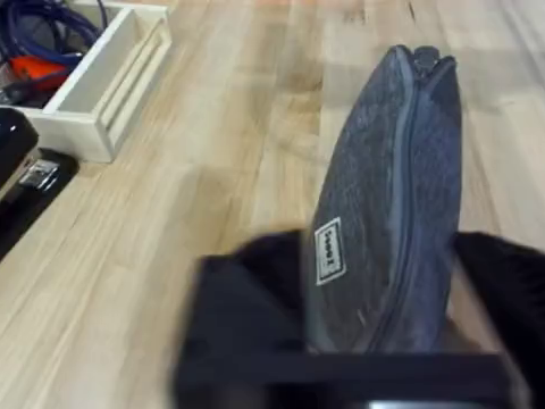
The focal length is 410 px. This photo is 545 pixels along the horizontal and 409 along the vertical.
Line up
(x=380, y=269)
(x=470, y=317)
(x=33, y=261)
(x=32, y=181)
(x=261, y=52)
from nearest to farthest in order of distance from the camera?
(x=380, y=269)
(x=470, y=317)
(x=33, y=261)
(x=32, y=181)
(x=261, y=52)

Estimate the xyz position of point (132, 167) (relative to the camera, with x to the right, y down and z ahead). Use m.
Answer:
(-0.112, -0.029, 0.334)

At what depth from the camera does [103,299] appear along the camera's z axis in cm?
26.1

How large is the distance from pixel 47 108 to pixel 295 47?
256 mm

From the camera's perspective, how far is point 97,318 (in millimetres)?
253

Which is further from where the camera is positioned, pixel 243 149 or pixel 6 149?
pixel 243 149

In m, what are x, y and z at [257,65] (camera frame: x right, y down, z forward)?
(-0.015, -0.143, 0.427)

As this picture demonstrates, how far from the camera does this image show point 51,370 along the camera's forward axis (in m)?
0.233

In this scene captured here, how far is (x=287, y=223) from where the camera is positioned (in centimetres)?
29.8

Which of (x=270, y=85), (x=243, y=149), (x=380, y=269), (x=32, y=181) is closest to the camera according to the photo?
(x=380, y=269)

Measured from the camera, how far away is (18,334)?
0.247 meters

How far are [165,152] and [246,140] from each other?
6.9 cm

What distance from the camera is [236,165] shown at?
1.103 ft

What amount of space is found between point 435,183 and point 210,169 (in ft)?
0.574

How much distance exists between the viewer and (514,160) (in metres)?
0.340

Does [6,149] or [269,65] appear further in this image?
[269,65]

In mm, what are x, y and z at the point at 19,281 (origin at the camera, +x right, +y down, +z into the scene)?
(-162, 49, 269)

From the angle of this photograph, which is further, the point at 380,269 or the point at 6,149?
the point at 6,149

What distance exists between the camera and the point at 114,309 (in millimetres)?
257

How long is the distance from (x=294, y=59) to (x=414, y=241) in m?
0.296

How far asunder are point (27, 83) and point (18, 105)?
19 millimetres

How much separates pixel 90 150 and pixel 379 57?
0.302 meters

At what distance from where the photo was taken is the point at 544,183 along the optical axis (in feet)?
1.064
